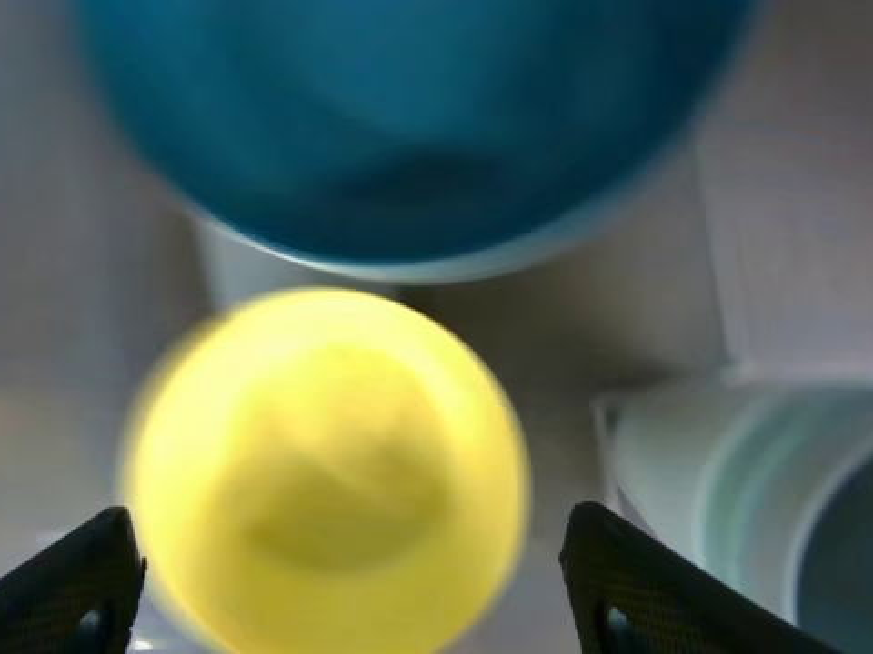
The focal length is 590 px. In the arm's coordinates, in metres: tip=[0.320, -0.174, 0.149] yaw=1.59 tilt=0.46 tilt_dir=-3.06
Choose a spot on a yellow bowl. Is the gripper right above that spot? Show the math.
Yellow bowl: pixel (310, 578)
Where the gripper would land: (366, 419)
Gap right in the image ~ -0.020 m
Gap up in the image ~ -0.056 m
Image right, in the arm's axes = (cos(yaw), sin(yaw)) = (cos(1.59), sin(1.59)) = (-0.019, 1.000)
Image up, in the arm's axes = (-sin(yaw), cos(yaw)) = (-1.000, -0.019)
Move = gap right * image right + gap up * image up = -0.020 * (-0.019, 1.000) + (-0.056) * (-1.000, -0.019) = (0.056, -0.019) m
New position = tip + move = (0.320, -0.174) + (0.056, -0.019) = (0.376, -0.193) m
Distance to move = sqrt(0.056**2 + (-0.019)**2) = 0.059 m
Lined up (within 0.02 m)? 0.059 >= 0.02, so no
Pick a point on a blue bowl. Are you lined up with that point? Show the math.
Blue bowl: pixel (402, 135)
Where the gripper would land: (366, 419)
Gap right in the image ~ 0.013 m
Gap up in the image ~ 0.110 m
Image right, in the arm's axes = (cos(yaw), sin(yaw)) = (cos(1.59), sin(1.59)) = (-0.019, 1.000)
Image up, in the arm's axes = (-sin(yaw), cos(yaw)) = (-1.000, -0.019)
Move = gap right * image right + gap up * image up = 0.013 * (-0.019, 1.000) + 0.110 * (-1.000, -0.019) = (-0.110, 0.011) m
New position = tip + move = (0.320, -0.174) + (-0.110, 0.011) = (0.210, -0.163) m
Distance to move = sqrt((-0.110)**2 + 0.011**2) = 0.111 m
Lined up (within 0.02 m)? 0.111 >= 0.02, so no
